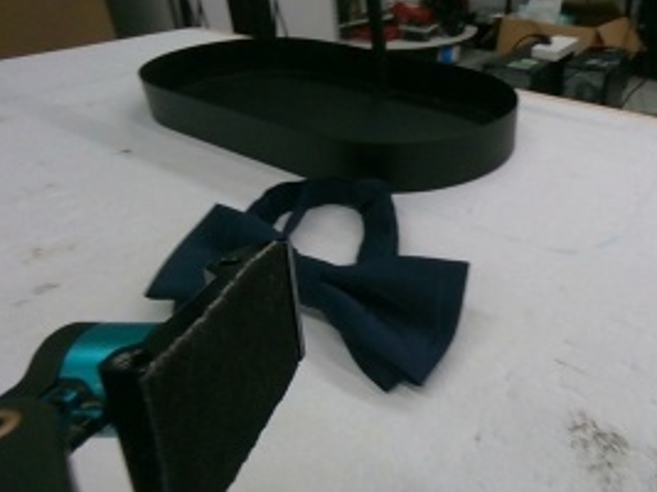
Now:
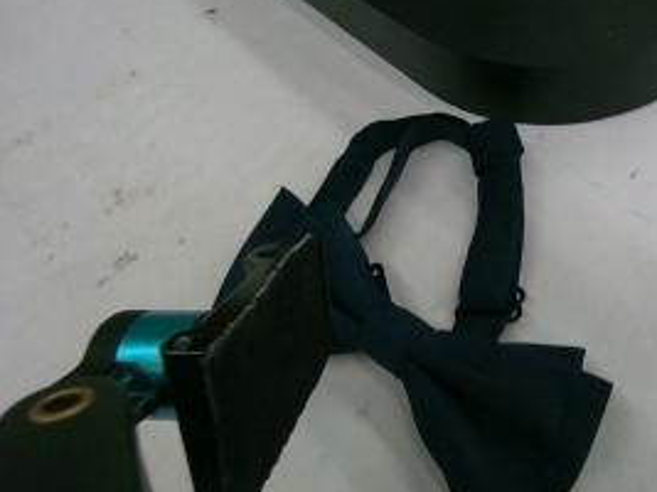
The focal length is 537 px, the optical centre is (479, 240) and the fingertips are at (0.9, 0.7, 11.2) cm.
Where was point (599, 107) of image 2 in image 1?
[441, 176]
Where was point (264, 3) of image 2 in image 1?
[175, 146]
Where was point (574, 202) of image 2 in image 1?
[431, 226]
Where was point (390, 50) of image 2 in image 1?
[282, 157]
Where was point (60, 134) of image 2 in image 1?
out of view
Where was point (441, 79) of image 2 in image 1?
[327, 166]
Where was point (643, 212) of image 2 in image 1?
[479, 226]
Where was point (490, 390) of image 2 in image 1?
[388, 283]
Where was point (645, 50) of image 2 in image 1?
[471, 132]
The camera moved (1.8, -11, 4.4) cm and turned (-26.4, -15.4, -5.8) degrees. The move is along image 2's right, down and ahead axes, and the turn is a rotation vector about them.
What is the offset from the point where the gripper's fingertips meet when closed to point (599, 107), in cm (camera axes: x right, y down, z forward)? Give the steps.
In image 1: (441, 176)
Lens distortion: small
Without the rotation = (441, 176) rotated by (26.4, 15.4, 5.8) degrees = (619, -114)
Disparity in y = -114 - 107 = -221 px
Pixels from centre = -114 - 240 = -354 px
Depth = (focal length * move down - pixels from centre * move ahead) / disparity = (537 * (-11) - (-354) * 4.4) / (-221) = (-5907 - (-1557.6)) / (-221) = -4349.4 / (-221) = 19.7 cm
Right of the camera = (x - centre x) * depth / focal length = (599 - 479) * 19.7 / 537 = 4.4 cm
Down from the camera = (y - centre y) * depth / focal length = (107 - 240) * 19.7 / 537 = -4.9 cm
From the fingertips = (right, down, depth) - fingertips = (4.4, -4.9, 19.7) - (0.9, 0.7, 11.2) = (3.5, -5.6, 8.5) cm
Between the fingers? no
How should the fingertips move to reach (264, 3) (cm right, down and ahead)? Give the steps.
In image 1: (175, 146)
Lens distortion: small
Without the rotation = (175, 146) rotated by (26.4, 15.4, 5.8) degrees = (327, -154)
Disparity in y = -154 - 3 = -157 px
Pixels from centre = -154 - 240 = -394 px
Depth = (focal length * move down - pixels from centre * move ahead) / disparity = (537 * (-11) - (-394) * 4.4) / (-157) = (-5907 - (-1733.6)) / (-157) = -4173.4 / (-157) = 26.6 cm
Right of the camera = (x - centre x) * depth / focal length = (264 - 479) * 26.6 / 537 = -10.6 cm
Down from the camera = (y - centre y) * depth / focal length = (3 - 240) * 26.6 / 537 = -11.7 cm
From the fingertips = (right, down, depth) - fingertips = (-10.6, -11.7, 26.6) - (0.9, 0.7, 11.2) = (-11.5, -12.4, 15.4) cm
Between the fingers? no
